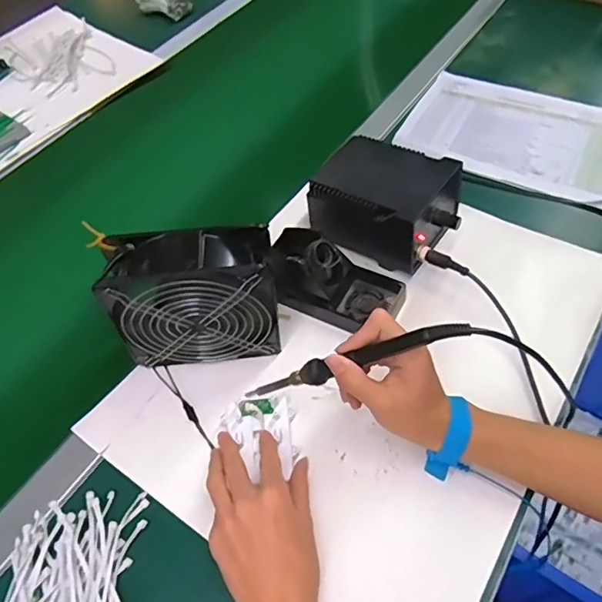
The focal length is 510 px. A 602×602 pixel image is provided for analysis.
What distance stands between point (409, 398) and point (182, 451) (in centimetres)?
22.2

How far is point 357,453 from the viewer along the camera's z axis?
18.77 inches

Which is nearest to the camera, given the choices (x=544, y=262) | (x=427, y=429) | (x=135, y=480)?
(x=427, y=429)

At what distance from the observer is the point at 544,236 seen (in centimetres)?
60.5

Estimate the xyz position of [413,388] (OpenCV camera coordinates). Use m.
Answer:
(0.090, 0.070, 0.411)

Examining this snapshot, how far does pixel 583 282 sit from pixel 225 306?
1.277ft

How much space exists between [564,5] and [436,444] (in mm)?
864

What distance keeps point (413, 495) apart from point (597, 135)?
54.1 centimetres

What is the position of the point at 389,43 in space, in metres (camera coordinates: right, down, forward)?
(0.259, -0.750, 1.498)

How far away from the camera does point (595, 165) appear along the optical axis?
0.65 m

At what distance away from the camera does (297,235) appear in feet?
1.90

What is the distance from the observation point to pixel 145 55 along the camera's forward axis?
35.29 inches

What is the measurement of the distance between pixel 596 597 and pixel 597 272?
343mm

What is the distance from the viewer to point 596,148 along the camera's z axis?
2.196 ft

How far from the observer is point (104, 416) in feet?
1.66

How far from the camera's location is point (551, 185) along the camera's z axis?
0.65m

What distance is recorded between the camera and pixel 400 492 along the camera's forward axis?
459mm

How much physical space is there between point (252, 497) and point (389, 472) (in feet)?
0.45

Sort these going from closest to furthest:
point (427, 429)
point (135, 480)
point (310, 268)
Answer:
point (427, 429)
point (135, 480)
point (310, 268)

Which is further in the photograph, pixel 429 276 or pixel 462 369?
pixel 429 276

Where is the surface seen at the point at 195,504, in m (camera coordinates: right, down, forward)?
(-0.094, 0.182, 0.460)

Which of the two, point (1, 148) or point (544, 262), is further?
point (1, 148)

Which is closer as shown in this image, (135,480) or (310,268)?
(135,480)
